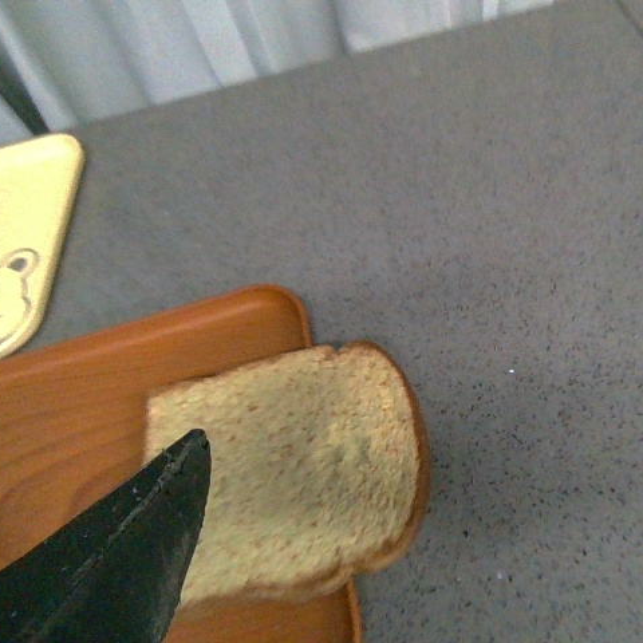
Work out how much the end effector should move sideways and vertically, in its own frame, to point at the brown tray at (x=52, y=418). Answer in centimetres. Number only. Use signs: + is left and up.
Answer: (20.7, -13.4)
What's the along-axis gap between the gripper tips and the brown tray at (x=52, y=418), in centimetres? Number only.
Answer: 16.8
